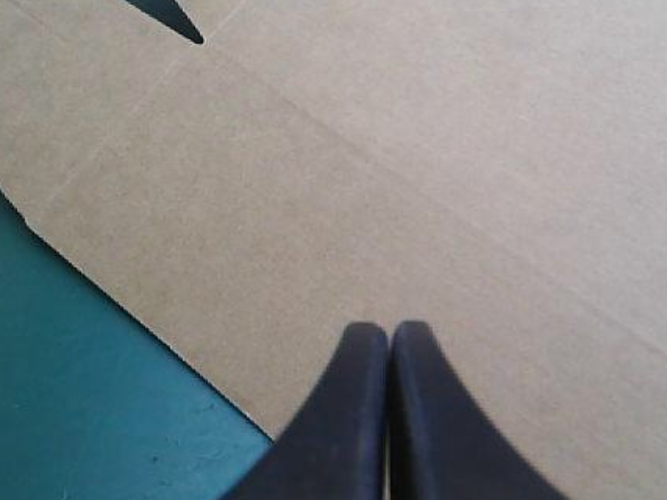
Straight-line distance, the spot at (595, 132) to the flat lid at (505, 147): 1.8 inches.
The distance between the camera and the flat lid at (505, 147) comes out to 13.6 inches.
The spot at (174, 144) is at a depth of 13.2 inches.
Relative to the camera, the spot at (105, 89) sits at a depth of 13.9 inches.
Seen from the camera, the spot at (595, 132) lies at a depth of 13.9 inches.
The distance from the spot at (636, 442) to the spot at (174, 144) is 8.6 inches.
The spot at (210, 42) sits 14.7 inches from the camera.
